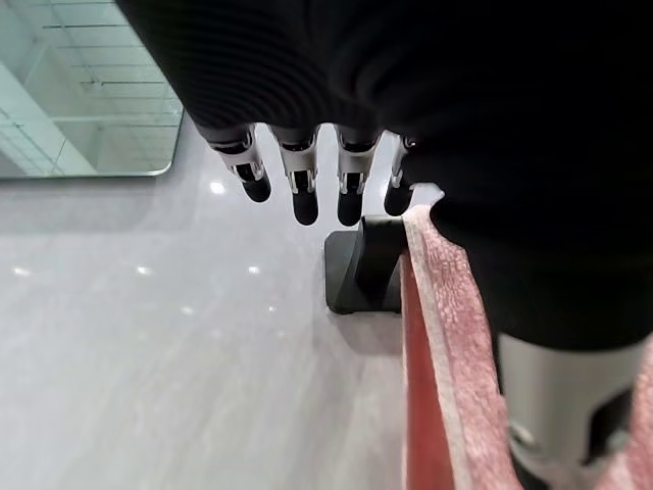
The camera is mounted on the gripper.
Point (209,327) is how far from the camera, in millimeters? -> roughly 248 mm
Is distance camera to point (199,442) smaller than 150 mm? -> no
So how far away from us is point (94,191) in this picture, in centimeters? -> roughly 31.0 cm
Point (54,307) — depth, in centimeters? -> roughly 25.7 cm
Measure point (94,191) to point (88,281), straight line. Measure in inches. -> roughly 3.9 in
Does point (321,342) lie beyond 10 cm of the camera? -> yes
